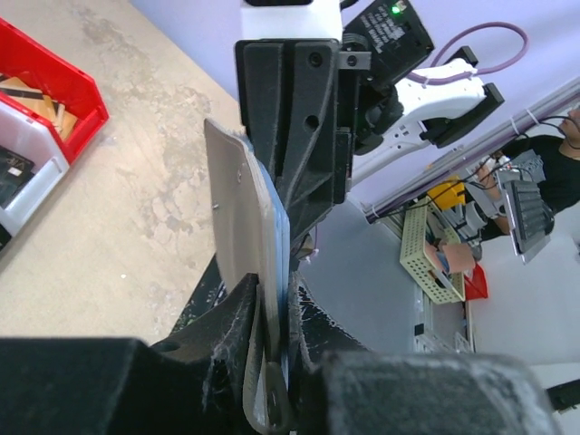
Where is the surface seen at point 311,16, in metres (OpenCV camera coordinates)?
(0.009, -0.107, 0.184)

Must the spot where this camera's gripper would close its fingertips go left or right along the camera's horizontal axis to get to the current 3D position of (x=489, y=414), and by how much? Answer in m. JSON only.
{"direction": "right", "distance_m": 0.025}

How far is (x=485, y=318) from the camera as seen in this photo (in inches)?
121.64

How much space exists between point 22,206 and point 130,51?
1.409 feet

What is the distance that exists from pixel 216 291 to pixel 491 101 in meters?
0.486

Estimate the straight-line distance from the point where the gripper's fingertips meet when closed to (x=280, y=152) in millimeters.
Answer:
76

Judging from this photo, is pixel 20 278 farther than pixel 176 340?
Yes

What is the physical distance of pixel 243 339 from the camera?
0.090 metres

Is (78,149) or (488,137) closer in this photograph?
(78,149)

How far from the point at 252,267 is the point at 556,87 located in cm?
84.2

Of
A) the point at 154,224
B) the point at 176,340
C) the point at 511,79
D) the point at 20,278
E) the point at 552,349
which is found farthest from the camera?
the point at 552,349

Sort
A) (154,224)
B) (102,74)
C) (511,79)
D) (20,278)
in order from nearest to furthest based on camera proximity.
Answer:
(20,278)
(154,224)
(102,74)
(511,79)

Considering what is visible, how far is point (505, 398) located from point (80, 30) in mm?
810

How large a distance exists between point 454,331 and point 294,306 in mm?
3273

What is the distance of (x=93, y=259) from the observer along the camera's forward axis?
468 millimetres

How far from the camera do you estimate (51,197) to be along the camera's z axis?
0.468 m

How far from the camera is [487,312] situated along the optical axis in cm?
311.4

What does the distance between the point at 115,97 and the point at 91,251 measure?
0.299 meters

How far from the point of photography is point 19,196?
1.317ft

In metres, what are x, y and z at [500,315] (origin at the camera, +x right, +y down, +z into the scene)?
(1.759, 0.812, 2.978)

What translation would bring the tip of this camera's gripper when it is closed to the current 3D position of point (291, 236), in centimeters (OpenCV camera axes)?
(0.6, -1.6, 5.3)

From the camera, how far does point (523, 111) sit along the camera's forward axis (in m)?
0.743

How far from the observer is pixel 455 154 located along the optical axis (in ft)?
2.752

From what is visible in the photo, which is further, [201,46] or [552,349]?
[552,349]

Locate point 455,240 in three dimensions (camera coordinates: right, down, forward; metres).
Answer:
(0.541, 0.067, 1.180)

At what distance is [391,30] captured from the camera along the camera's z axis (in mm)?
248

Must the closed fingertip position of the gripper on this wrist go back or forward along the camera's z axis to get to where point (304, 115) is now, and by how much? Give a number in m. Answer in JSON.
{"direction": "forward", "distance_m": 0.039}
